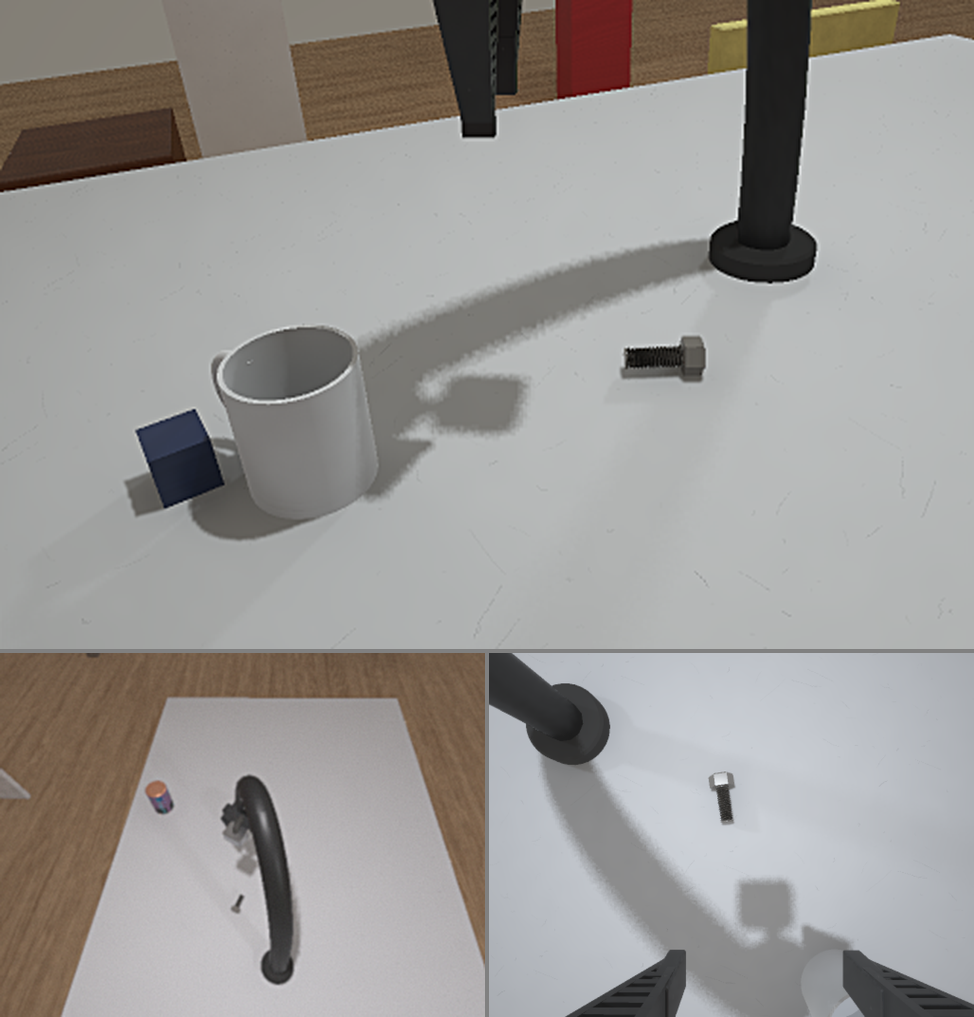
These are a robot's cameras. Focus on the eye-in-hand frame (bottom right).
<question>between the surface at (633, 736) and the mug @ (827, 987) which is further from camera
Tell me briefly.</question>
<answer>The surface at (633, 736), it's more distant.</answer>
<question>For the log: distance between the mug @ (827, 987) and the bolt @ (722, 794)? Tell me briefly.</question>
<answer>Straight line: 22.5 cm.</answer>
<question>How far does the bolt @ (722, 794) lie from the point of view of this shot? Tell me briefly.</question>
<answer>Roughly 31.7 cm from the viewpoint.</answer>
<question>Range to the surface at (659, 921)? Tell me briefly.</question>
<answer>It's roughly 33.5 cm from the lens.</answer>
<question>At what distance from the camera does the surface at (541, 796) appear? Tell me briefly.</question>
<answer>33.8 cm or so.</answer>
